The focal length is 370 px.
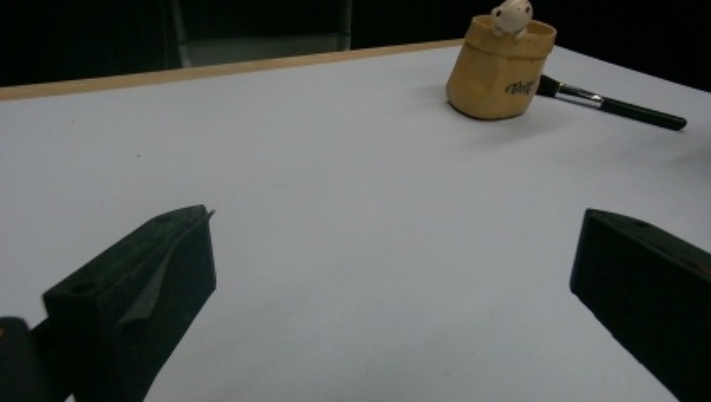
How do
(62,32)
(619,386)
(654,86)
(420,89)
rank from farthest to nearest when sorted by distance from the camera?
(62,32)
(654,86)
(420,89)
(619,386)

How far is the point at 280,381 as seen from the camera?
13.9cm

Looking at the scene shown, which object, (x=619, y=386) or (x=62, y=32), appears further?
(x=62, y=32)

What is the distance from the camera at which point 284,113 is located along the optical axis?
326 mm

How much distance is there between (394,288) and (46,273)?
164mm

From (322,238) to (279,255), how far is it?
26mm

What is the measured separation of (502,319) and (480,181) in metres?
0.117

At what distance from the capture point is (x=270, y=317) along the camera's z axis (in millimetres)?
161

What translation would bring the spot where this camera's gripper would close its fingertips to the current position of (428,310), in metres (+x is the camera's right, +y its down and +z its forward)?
(0.024, 0.044, 0.057)

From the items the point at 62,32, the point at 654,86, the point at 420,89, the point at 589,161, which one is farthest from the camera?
the point at 62,32

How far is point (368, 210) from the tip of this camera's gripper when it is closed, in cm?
11.3

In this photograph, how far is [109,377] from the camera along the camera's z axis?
0.052m

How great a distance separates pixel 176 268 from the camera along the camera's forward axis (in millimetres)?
68

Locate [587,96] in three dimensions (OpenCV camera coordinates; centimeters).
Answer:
(24.5, -11.2, 38.3)

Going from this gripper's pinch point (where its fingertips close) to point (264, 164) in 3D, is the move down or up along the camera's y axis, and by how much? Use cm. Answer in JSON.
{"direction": "up", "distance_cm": 3.3}

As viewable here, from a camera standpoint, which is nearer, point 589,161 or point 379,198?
point 379,198

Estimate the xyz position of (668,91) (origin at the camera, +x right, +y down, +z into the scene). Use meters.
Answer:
(0.392, -0.139, 0.454)

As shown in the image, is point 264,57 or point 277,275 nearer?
point 277,275

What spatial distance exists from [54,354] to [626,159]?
1.224ft

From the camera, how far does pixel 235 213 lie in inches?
8.40

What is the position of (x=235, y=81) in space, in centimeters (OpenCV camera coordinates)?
(-12.5, -12.5, 37.6)

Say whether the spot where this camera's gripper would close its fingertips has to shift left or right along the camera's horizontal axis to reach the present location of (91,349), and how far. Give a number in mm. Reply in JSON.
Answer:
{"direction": "left", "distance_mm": 47}

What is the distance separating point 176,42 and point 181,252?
166.5 centimetres

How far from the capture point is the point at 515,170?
278mm

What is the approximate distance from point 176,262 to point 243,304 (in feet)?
0.344

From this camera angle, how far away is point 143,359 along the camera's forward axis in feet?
0.192

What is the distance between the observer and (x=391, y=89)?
39.0cm
